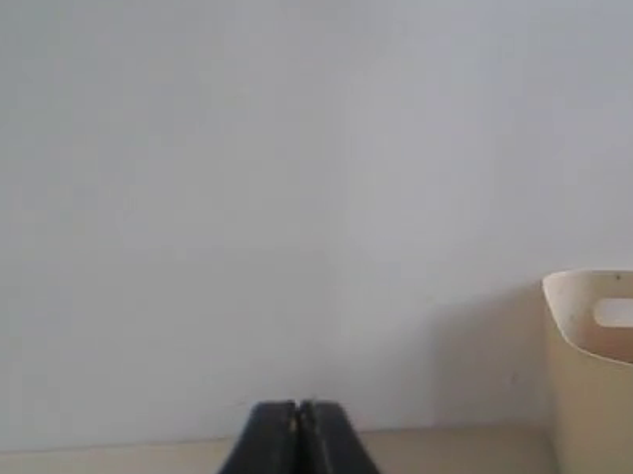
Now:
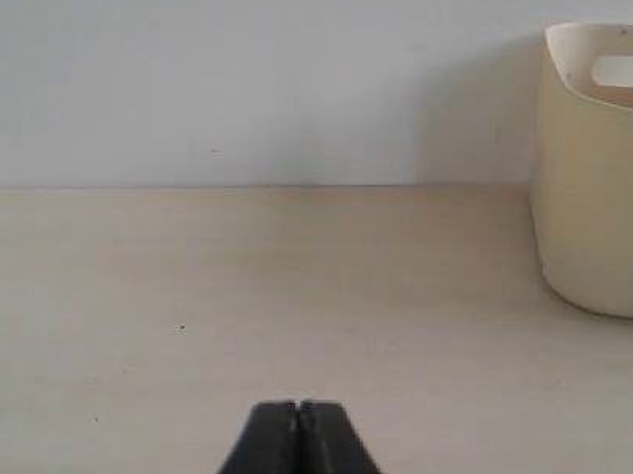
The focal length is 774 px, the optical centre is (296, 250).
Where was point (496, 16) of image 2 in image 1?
[496, 269]
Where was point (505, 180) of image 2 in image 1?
[526, 420]
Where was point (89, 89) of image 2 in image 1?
[121, 352]
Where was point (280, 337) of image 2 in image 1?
out of view
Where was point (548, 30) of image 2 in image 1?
[545, 280]
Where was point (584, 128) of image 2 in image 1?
[590, 380]
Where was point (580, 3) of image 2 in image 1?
[572, 255]
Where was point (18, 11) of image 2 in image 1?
[60, 287]
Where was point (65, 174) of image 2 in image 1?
[96, 433]
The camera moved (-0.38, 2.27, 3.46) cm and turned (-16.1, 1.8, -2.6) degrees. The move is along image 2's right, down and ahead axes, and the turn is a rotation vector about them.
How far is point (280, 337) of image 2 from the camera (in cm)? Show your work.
Match in image 1: out of view, so can't triangulate
Estimated depth ≈ 49.2 cm
